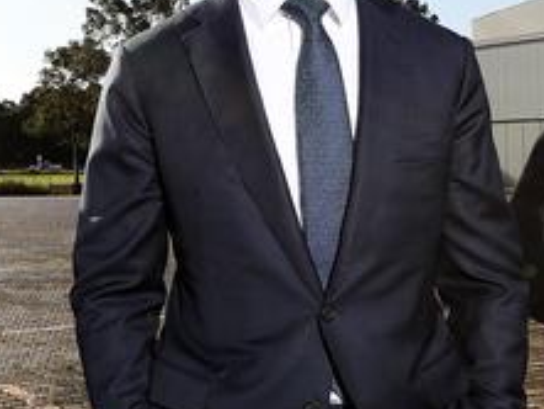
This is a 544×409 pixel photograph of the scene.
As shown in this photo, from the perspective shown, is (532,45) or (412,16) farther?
(532,45)

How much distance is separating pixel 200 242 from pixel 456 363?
0.57 metres

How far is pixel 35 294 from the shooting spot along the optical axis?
1352 cm

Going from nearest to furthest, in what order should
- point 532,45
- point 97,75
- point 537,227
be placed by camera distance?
1. point 537,227
2. point 532,45
3. point 97,75

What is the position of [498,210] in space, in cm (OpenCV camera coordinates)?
(46, 1, 216)

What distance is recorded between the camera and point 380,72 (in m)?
2.04

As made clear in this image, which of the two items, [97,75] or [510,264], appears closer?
[510,264]

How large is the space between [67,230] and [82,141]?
34.9 m

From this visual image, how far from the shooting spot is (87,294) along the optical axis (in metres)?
2.00

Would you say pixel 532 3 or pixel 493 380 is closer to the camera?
pixel 493 380

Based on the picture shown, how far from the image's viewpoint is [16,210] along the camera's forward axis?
36145 millimetres

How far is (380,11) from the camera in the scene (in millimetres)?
2159

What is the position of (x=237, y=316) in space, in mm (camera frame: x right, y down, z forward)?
(-65, 209, 1942)

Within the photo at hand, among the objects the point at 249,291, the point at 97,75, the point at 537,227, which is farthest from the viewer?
the point at 97,75

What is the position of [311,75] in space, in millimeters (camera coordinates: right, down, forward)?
(75, -250, 2011)

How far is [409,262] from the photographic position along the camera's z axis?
2.01m

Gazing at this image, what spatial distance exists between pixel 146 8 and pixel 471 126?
208 feet

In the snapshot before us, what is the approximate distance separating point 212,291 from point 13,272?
14.8 meters

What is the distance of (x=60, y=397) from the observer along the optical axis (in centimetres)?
760

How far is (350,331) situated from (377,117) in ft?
1.35

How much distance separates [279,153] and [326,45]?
0.24 metres

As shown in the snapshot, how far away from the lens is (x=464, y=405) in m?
2.06

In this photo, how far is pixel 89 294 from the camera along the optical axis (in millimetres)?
1994
